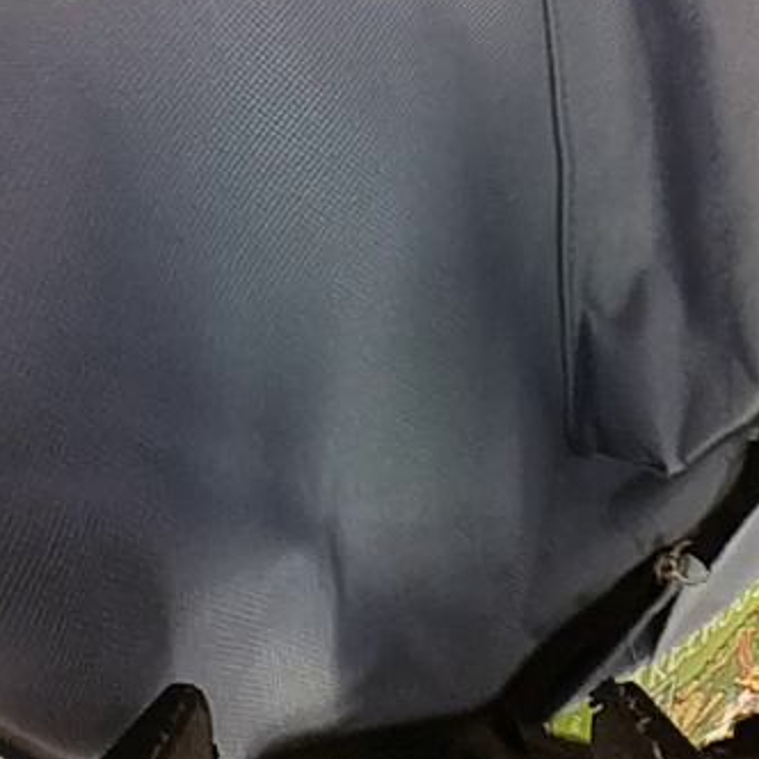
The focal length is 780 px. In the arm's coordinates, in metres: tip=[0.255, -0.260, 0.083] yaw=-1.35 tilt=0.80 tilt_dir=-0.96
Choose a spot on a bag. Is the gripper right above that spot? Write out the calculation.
Bag: at (312, 250)
Where the gripper would land: (237, 595)
Offset right in the picture ≈ 0.023 m
Offset up in the picture ≈ 0.057 m
Picture right, in the arm's axes = (cos(yaw), sin(yaw)) = (cos(-1.35), sin(-1.35)) = (0.219, -0.976)
Picture up, in the arm's axes = (-sin(yaw), cos(yaw)) = (0.976, 0.219)
Move = offset right × picture right + offset up × picture up = 0.023 × (0.219, -0.976) + 0.057 × (0.976, 0.219) = (0.061, -0.010) m
Target = tip + move = (0.255, -0.260) + (0.061, -0.010) = (0.316, -0.270) m
Distance to move = √(0.061² + (-0.010)²) = 0.062 m
Lined up (within 0.02 m)? 0.062 ≥ 0.02, so no
